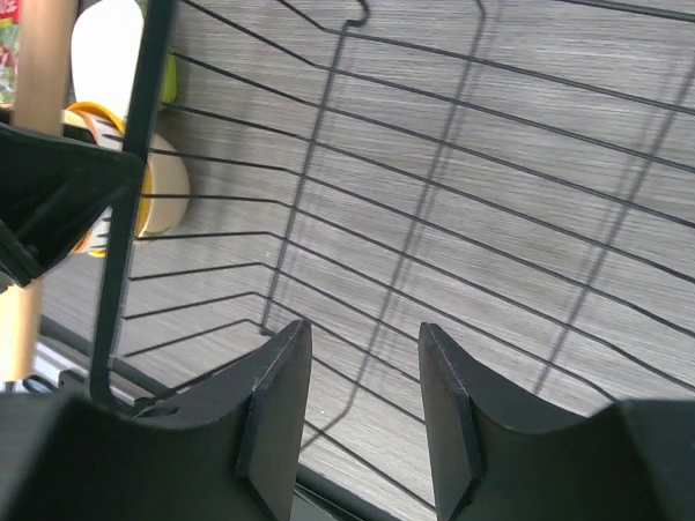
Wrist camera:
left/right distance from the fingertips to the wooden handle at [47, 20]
Left: 13.5 cm.

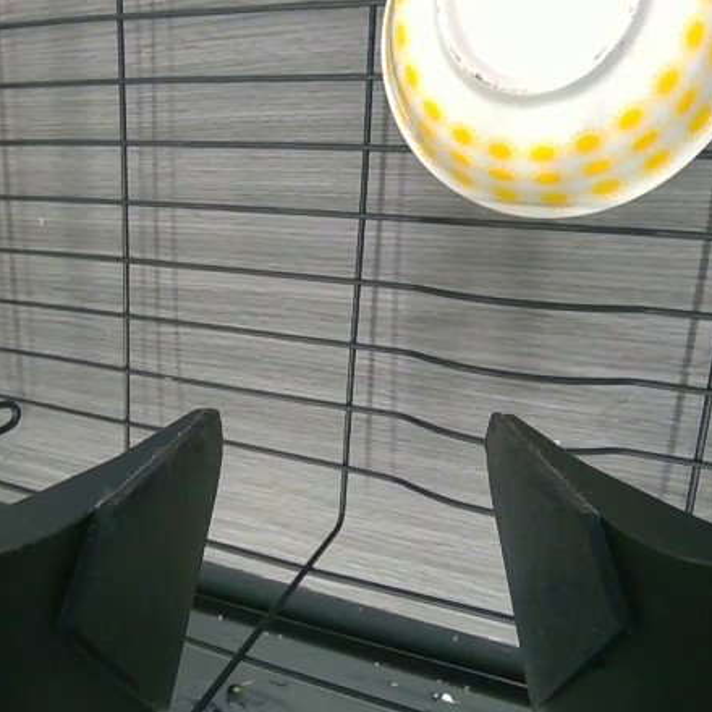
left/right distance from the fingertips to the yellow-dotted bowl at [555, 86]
Right: 5.5 cm.

